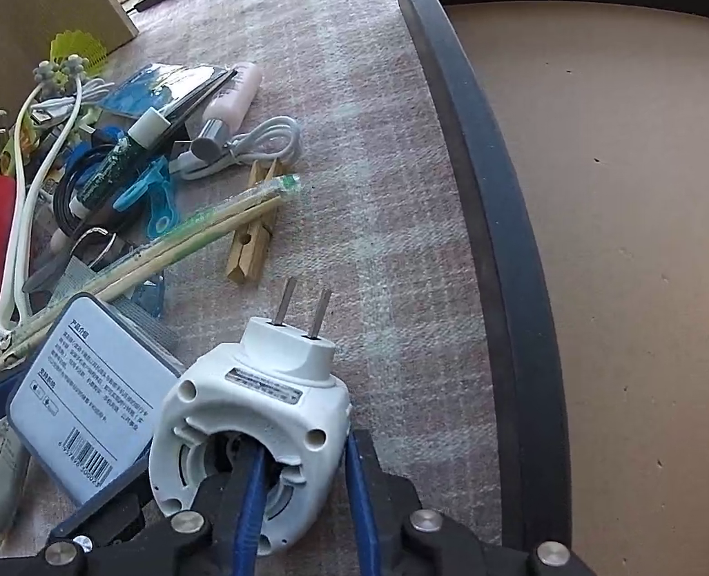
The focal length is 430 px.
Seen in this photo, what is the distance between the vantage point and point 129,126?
0.795ft

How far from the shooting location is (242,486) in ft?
0.284

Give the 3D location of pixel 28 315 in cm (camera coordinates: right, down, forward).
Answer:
(-17.4, 1.0, 18.0)

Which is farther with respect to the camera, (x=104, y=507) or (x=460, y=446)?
(x=460, y=446)

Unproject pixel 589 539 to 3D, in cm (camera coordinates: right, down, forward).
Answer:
(8.2, 8.0, 10.8)

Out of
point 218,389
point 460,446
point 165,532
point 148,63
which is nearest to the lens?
point 165,532

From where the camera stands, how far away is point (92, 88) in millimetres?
261

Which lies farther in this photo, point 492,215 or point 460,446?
point 460,446

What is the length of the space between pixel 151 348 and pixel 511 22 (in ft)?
0.816

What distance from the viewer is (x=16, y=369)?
0.136 meters

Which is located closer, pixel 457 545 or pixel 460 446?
pixel 457 545

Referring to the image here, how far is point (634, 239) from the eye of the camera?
14.1cm

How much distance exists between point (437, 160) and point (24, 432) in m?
0.207

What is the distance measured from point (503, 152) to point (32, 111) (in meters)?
0.317

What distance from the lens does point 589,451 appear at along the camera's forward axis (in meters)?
0.120

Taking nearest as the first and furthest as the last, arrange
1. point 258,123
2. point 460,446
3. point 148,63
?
1. point 460,446
2. point 258,123
3. point 148,63

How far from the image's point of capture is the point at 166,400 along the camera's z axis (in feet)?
0.330

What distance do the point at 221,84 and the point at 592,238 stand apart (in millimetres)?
190

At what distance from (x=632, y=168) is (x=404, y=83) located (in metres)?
0.117

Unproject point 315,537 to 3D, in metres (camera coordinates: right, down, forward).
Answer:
(-0.012, 0.088, 0.132)

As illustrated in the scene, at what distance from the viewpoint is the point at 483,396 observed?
0.138m

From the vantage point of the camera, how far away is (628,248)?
141 mm

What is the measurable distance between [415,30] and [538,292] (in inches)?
5.86
